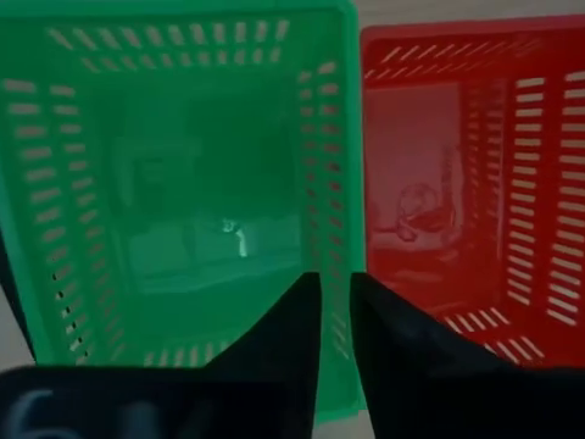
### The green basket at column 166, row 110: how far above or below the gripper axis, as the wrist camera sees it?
up 4 cm

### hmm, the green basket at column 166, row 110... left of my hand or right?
left

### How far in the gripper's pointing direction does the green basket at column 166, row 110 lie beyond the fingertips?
13 cm

